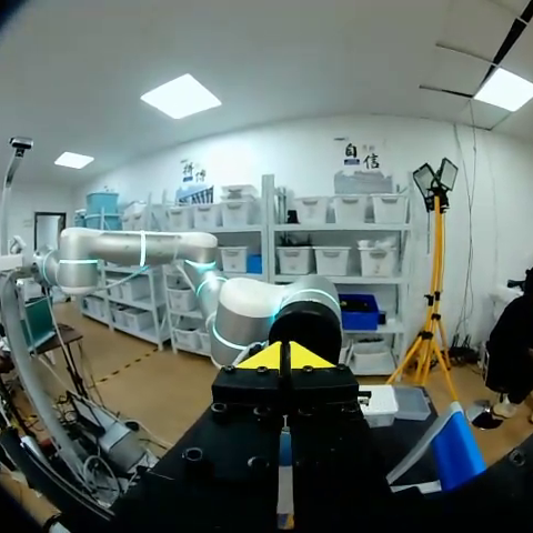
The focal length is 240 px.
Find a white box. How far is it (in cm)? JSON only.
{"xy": [332, 258], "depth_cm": 180.9}
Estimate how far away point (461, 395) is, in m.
1.305
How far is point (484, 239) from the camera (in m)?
1.863
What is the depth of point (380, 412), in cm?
47.8
